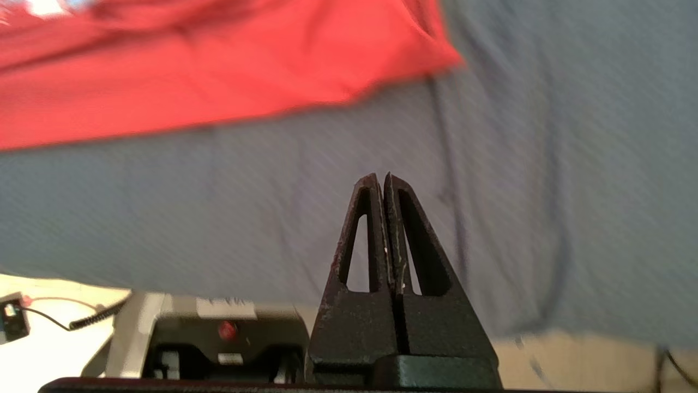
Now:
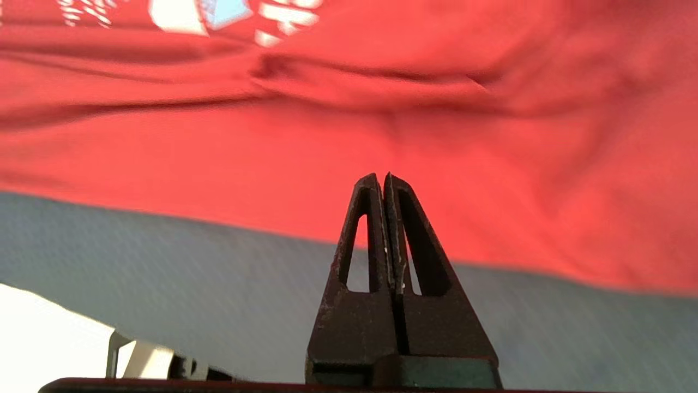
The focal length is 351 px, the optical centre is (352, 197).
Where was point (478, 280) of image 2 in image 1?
[272, 129]
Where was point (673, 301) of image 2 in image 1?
[392, 107]
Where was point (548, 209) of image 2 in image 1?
[291, 62]
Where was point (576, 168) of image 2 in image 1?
[300, 33]
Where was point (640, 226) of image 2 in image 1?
[344, 56]
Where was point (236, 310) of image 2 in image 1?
[120, 206]
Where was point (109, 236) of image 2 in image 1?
[19, 175]
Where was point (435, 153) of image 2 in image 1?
[217, 47]
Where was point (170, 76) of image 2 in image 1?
[42, 38]
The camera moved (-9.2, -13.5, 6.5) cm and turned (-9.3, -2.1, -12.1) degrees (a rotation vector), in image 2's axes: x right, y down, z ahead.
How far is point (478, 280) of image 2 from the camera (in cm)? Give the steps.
Match in image 1: (272, 129)
Lens distortion: small
Without the rotation = (272, 129) rotated by (9.3, 2.1, 12.1) degrees = (305, 54)
Disparity in y = 54 − 280 = -226 px
Pixels from centre = 54 − 197 = -143 px
Depth = (focal length × move down − pixels from centre × move ahead) / disparity = (351 × (-13.5) − (-143) × 6.5) / (-226) = (-4738.5 − (-929.5)) / (-226) = -3809 / (-226) = 16.9 cm
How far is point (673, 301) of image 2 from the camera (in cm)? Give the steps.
Match in image 1: (392, 107)
Lens distortion: small
Without the rotation = (392, 107) rotated by (9.3, 2.1, 12.1) degrees = (433, 55)
Disparity in y = 55 − 301 = -246 px
Pixels from centre = 55 − 197 = -142 px
Depth = (focal length × move down − pixels from centre × move ahead) / disparity = (351 × (-13.5) − (-142) × 6.5) / (-246) = (-4738.5 − (-923)) / (-246) = -3815.5 / (-246) = 15.5 cm
